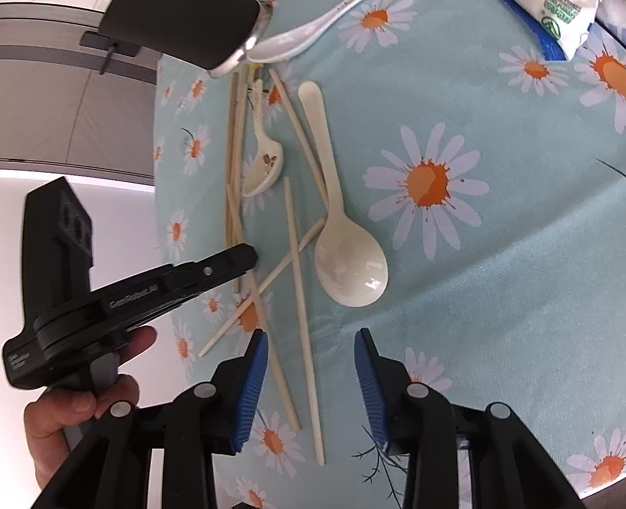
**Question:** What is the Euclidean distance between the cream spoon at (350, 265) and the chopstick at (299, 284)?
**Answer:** Around 4.6 centimeters.

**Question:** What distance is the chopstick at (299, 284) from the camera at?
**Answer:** Around 18.0 centimeters.

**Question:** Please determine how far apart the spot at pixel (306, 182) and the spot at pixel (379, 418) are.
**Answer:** Around 14.6 centimeters.

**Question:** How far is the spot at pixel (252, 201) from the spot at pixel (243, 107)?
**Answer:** Around 9.7 centimeters.

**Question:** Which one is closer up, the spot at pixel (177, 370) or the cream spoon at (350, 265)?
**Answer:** The cream spoon at (350, 265).

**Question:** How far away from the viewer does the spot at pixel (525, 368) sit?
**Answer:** Around 9.3 centimeters.

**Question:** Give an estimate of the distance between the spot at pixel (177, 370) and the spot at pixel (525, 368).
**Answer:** Around 145.2 centimeters.

